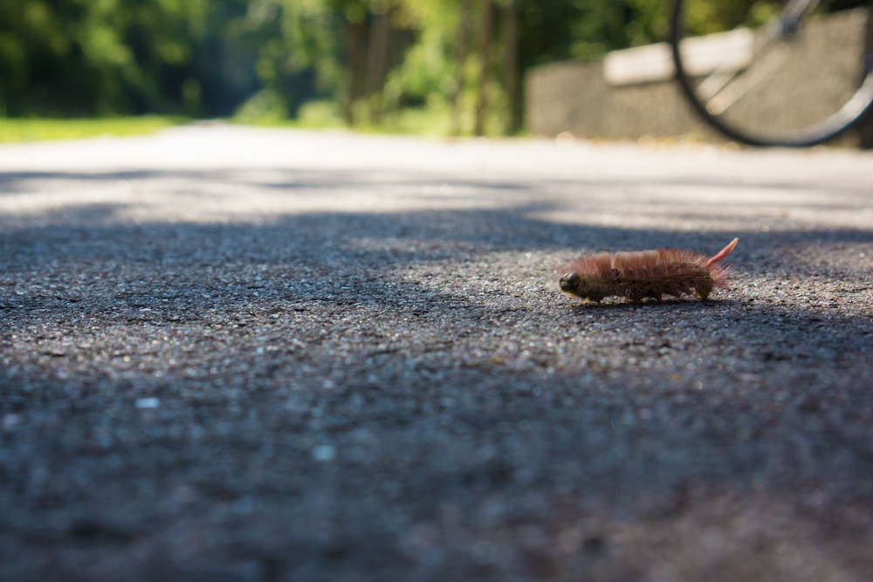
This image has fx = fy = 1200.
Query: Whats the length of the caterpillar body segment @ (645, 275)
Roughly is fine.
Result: 4 centimeters
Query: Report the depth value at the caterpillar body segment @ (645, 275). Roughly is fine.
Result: 28 centimeters
